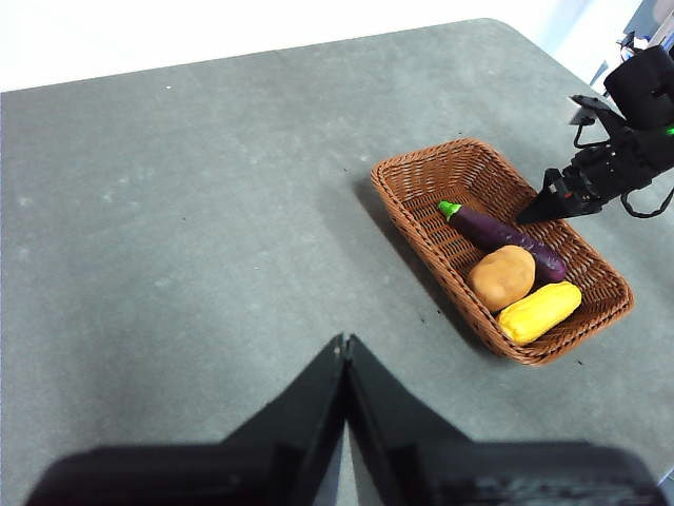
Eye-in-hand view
teleop here, will the potato fit between the pads at 2 in open? (Y/N) N.
The potato or the basket: which one is farther away from the camera? Answer in a sentence. The basket is deeper.
